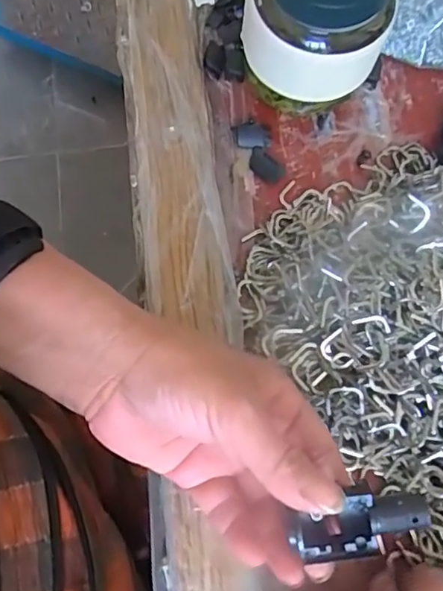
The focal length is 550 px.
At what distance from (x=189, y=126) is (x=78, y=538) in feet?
0.77

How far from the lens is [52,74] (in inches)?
45.47

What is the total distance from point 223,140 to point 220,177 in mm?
26

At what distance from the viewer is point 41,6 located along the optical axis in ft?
3.63

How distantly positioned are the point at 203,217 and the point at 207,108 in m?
0.07

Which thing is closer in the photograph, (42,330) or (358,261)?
(42,330)

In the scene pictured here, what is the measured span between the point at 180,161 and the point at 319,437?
165 millimetres

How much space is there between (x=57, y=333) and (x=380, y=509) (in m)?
0.14

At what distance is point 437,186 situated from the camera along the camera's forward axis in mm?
298

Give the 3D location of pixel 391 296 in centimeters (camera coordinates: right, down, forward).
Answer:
(8.2, 0.0, 27.0)

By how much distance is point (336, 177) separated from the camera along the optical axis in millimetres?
327

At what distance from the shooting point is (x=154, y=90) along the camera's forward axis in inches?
12.41

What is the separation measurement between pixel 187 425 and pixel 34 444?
13.0cm

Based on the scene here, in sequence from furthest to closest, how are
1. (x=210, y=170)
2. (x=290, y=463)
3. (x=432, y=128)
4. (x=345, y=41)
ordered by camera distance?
(x=432, y=128), (x=210, y=170), (x=345, y=41), (x=290, y=463)

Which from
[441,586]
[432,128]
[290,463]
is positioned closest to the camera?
[290,463]

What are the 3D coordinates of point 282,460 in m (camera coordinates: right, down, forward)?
(0.022, 0.060, 0.209)

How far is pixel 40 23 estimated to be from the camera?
1094mm

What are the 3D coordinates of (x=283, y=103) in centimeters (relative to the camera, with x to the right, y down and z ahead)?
(3.7, -11.5, 32.4)

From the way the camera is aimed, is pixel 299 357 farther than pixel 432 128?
No

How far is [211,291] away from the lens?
0.954 ft

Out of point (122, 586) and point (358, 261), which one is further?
point (122, 586)

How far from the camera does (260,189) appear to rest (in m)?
0.32

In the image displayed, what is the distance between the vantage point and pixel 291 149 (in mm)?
329
